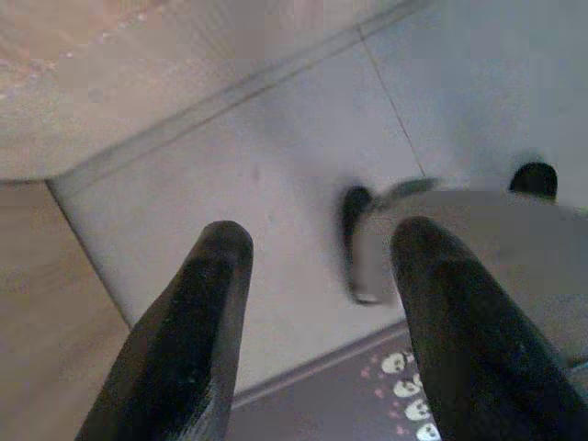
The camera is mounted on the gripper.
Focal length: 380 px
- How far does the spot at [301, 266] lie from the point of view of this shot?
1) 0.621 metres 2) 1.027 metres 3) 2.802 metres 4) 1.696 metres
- 1
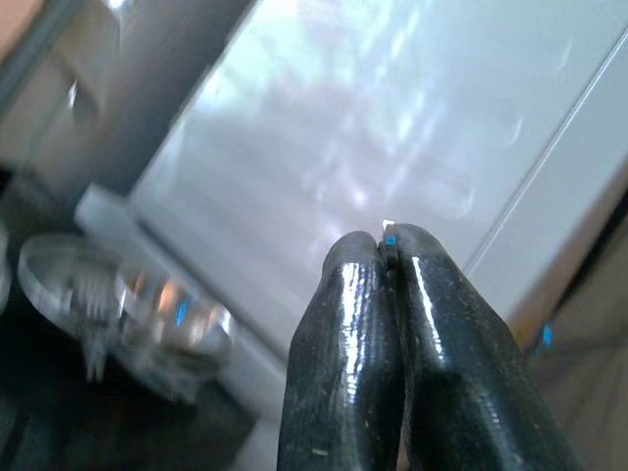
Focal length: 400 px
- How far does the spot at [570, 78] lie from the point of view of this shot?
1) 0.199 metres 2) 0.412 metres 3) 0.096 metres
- 2
